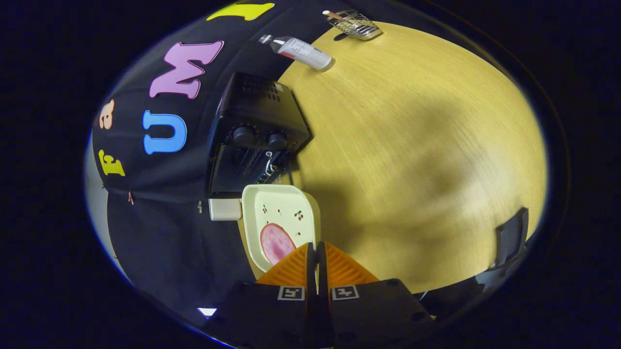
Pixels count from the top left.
### So how far is the pale wood table at column 417, row 146 from the spot at pixel column 321, row 199? Reply in plain English.
Around 8.2 inches.

### ok so the pale wood table at column 417, row 146 and the spot at pixel column 321, row 199, which one is further away from the camera in this shot
Reply in plain English.
Looks like the spot at pixel column 321, row 199.

### What's the distance to the spot at pixel column 407, row 99 from the camera position? Reply in plain English.
6.8 inches, roughly.

